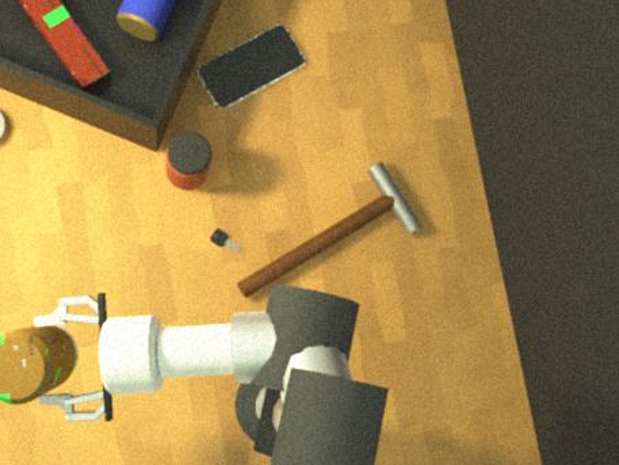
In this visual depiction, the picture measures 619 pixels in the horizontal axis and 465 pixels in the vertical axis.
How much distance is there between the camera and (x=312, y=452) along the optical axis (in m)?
0.64

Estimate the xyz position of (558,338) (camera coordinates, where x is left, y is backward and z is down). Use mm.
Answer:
(-323, -1010, 138)

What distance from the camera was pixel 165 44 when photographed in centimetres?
109.3

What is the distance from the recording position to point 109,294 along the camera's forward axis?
1.02 meters

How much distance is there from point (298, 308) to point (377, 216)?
1.346ft

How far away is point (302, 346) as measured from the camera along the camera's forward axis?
70.1 cm

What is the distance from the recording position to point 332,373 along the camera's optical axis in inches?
26.97

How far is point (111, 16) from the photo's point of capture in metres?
1.08

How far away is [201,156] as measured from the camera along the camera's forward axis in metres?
0.97

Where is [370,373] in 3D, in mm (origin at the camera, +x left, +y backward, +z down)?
(-86, -1078, 201)

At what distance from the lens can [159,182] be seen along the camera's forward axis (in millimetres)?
1062

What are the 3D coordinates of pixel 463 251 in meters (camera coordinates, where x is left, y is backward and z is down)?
(-0.227, -1.134, 0.029)

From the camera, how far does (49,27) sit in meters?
1.03
